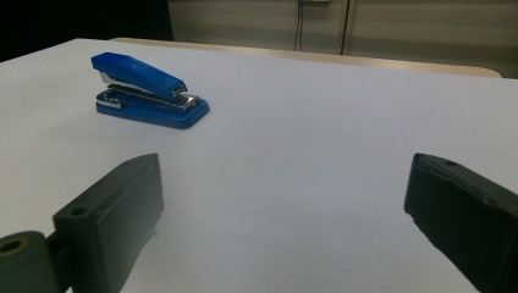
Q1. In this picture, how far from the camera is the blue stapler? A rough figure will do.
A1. 28 centimetres.

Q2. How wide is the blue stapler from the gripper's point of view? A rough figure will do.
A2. 6 centimetres.

